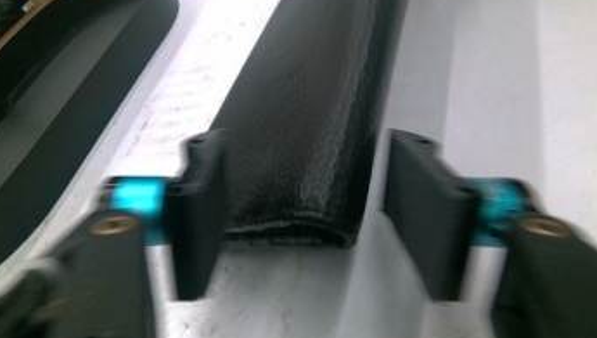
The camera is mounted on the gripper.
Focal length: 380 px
How far back from the lens is point (442, 19)? Answer: about 185 mm
Which sits closer to the camera, point (471, 151) or point (208, 101), in this frame? Answer: point (471, 151)
Say the depth of point (12, 23). Answer: about 2083 mm
